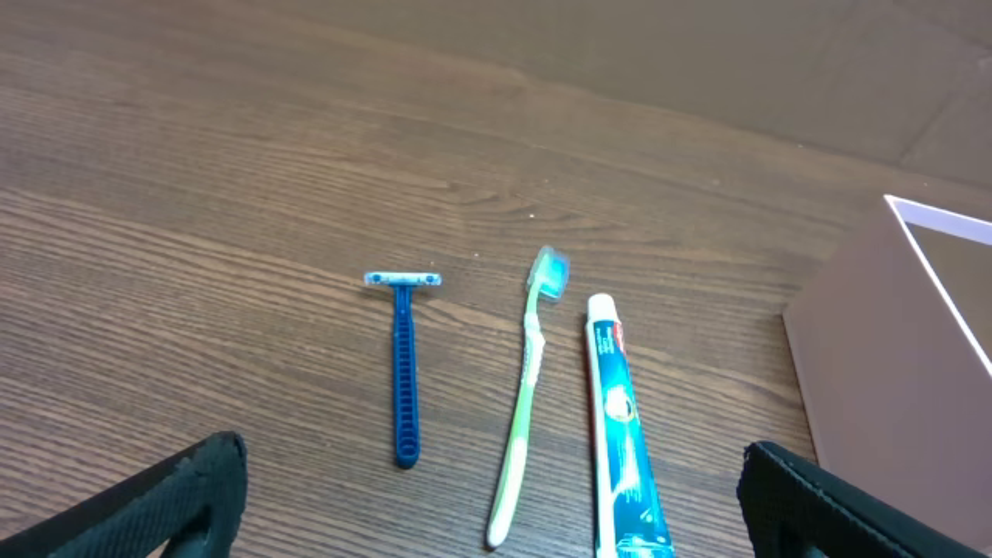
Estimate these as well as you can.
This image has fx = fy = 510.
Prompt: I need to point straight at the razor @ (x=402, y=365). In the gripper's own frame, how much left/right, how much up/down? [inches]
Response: You'd move 1.9 inches left and 3.3 inches down.

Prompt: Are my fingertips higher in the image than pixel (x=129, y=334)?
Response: No.

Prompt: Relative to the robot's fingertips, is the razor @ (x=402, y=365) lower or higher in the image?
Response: In the image, the razor @ (x=402, y=365) appears higher than the robot's fingertips.

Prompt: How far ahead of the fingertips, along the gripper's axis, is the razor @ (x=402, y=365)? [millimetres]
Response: 145 millimetres from the fingertips.

